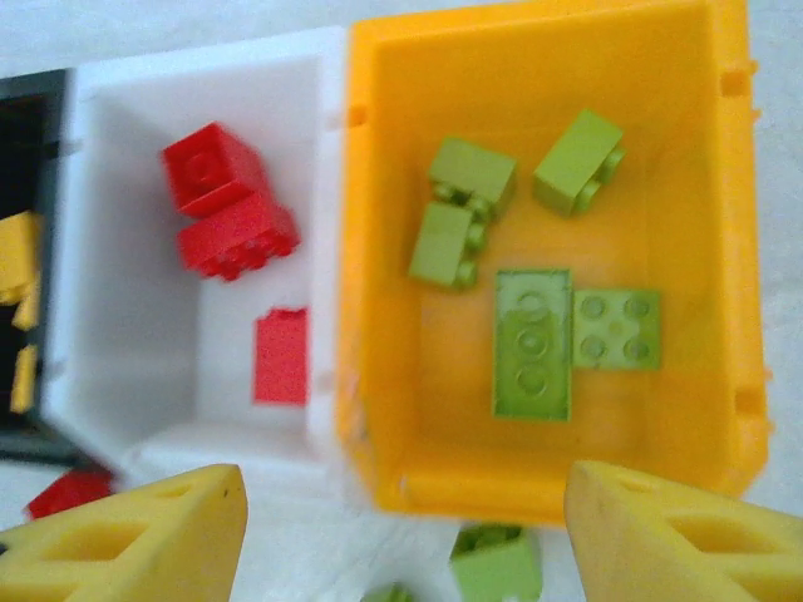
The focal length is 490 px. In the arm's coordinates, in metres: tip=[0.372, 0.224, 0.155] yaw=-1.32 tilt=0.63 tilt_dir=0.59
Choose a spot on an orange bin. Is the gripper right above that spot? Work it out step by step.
Orange bin: at (377, 376)
Spot straight below the gripper: (474, 418)
Error right in the picture ≈ -0.027 m
Error up in the picture ≈ 0.020 m
Picture right, in the arm's axes = (cos(yaw), sin(yaw)) = (cos(-1.32), sin(-1.32)) = (0.248, -0.969)
Picture up, in the arm's axes = (-sin(yaw), cos(yaw)) = (0.969, 0.248)
Move = error right * picture right + error up * picture up = -0.027 * (0.248, -0.969) + 0.020 * (0.969, 0.248) = (0.013, 0.031) m
Target = tip + move = (0.372, 0.224) + (0.013, 0.031) = (0.385, 0.255) m
Distance to move = sqrt(0.013^2 + 0.031^2) = 0.034 m
Lined up (within 0.02 m)? 0.034 >= 0.02, so no
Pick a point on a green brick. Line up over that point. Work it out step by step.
Green brick: at (498, 565)
Spot straight below the gripper: (474, 418)
Error right in the picture ≈ 0.009 m
Error up in the picture ≈ -0.052 m
Picture right, in the arm's axes = (cos(yaw), sin(yaw)) = (cos(-1.32), sin(-1.32)) = (0.248, -0.969)
Picture up, in the arm's axes = (-sin(yaw), cos(yaw)) = (0.969, 0.248)
Move = error right * picture right + error up * picture up = 0.009 * (0.248, -0.969) + (-0.052) * (0.969, 0.248) = (-0.048, -0.022) m
Target = tip + move = (0.372, 0.224) + (-0.048, -0.022) = (0.324, 0.202) m
Distance to move = sqrt((-0.048)^2 + (-0.022)^2) = 0.053 m
Already lined up (within 0.02 m)? 0.053 >= 0.02, so no
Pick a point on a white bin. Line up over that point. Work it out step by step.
White bin: at (126, 364)
Spot straight below the gripper: (474, 418)
Error right in the picture ≈ -0.147 m
Error up in the picture ≈ 0.026 m
Picture right, in the arm's axes = (cos(yaw), sin(yaw)) = (cos(-1.32), sin(-1.32)) = (0.248, -0.969)
Picture up, in the arm's axes = (-sin(yaw), cos(yaw)) = (0.969, 0.248)
Move = error right * picture right + error up * picture up = -0.147 * (0.248, -0.969) + 0.026 * (0.969, 0.248) = (-0.011, 0.149) m
Target = tip + move = (0.372, 0.224) + (-0.011, 0.149) = (0.361, 0.373) m
Distance to move = sqrt((-0.011)^2 + 0.149^2) = 0.149 m
Already lined up (within 0.02 m)? 0.149 >= 0.02, so no
